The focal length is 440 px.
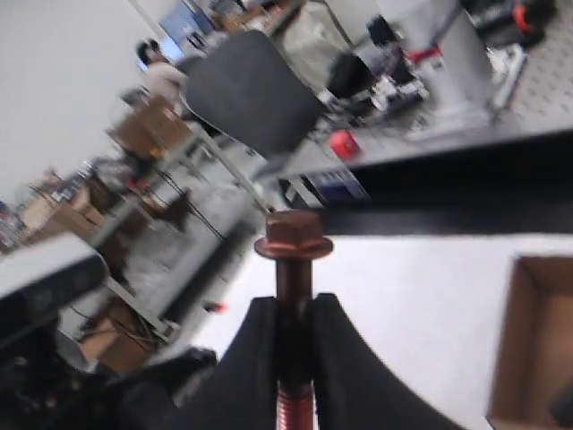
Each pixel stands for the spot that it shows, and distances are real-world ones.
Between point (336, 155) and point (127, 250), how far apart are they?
2.00 metres

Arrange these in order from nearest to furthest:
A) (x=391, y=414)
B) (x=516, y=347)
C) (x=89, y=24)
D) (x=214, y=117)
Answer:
(x=391, y=414)
(x=516, y=347)
(x=214, y=117)
(x=89, y=24)

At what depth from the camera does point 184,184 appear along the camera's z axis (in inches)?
119.34

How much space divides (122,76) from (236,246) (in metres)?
1.74

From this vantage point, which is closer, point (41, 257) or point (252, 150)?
point (41, 257)

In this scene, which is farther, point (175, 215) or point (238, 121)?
point (175, 215)

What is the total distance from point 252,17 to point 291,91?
1.95m

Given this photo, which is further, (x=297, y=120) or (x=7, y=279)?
(x=297, y=120)

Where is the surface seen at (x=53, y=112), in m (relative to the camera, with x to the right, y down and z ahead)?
(-1.669, -0.589, 3.131)

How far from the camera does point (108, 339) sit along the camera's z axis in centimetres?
213.7

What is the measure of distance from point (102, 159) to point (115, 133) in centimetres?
15.0

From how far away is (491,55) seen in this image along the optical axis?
675 millimetres

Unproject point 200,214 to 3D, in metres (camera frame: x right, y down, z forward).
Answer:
(-0.543, 0.111, 2.656)

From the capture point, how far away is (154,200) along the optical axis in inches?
107.91

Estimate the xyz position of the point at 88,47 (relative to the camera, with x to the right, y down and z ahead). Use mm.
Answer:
(-1473, -1086, 3241)

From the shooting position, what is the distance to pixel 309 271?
4.16 inches

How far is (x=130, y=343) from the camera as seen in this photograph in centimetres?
216.3

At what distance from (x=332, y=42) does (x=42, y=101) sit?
2.07m

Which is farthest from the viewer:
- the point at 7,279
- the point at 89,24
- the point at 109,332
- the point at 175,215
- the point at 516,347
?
the point at 89,24

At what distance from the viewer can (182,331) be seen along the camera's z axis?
7.256ft

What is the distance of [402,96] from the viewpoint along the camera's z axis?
2.336ft

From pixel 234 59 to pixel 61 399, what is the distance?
4.851 ft

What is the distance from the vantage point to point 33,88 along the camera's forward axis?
3070 mm
